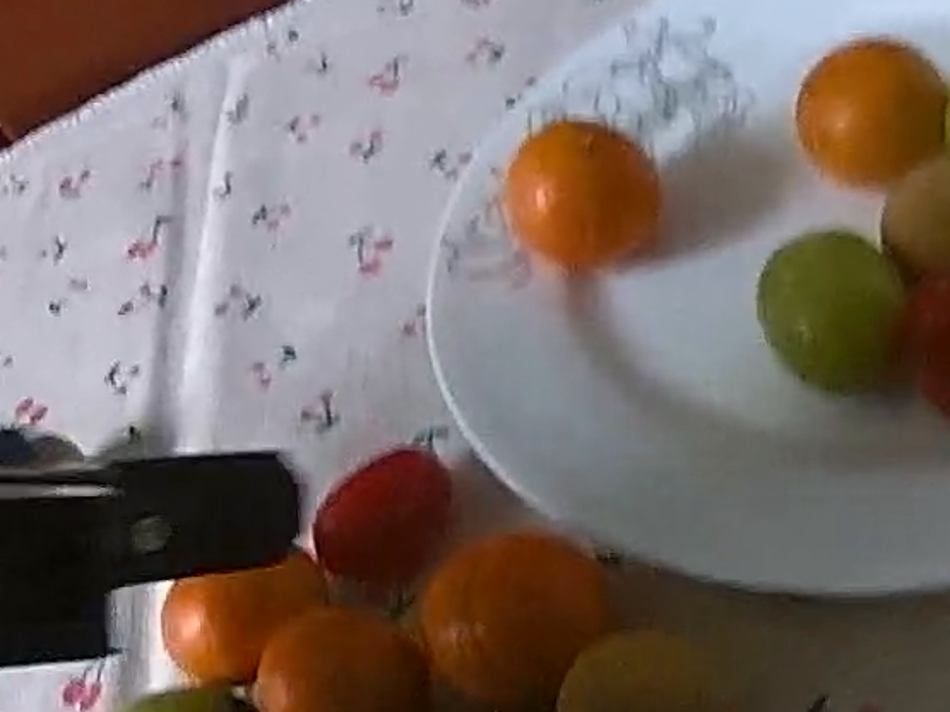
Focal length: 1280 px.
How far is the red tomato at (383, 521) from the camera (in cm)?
26.6
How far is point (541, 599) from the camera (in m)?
0.210
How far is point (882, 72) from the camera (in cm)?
24.5
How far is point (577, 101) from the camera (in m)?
0.311
